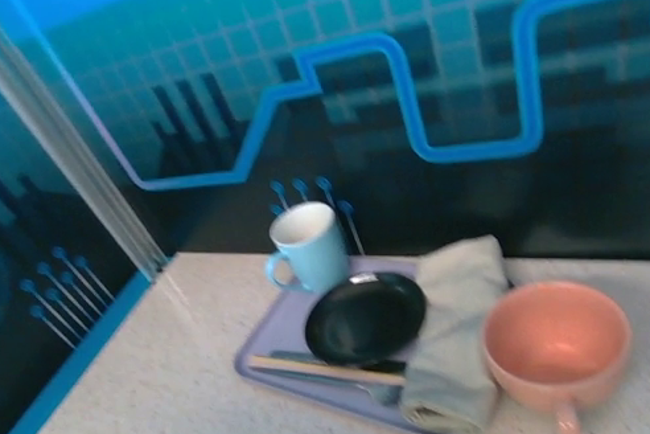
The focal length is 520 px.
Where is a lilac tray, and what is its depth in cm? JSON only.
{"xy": [279, 331], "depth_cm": 68.4}
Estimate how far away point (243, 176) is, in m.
0.731
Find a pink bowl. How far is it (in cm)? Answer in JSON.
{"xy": [555, 335], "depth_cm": 50.0}
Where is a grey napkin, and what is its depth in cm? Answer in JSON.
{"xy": [449, 394], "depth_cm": 46.6}
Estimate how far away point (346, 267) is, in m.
0.689
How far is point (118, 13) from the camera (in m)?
0.621
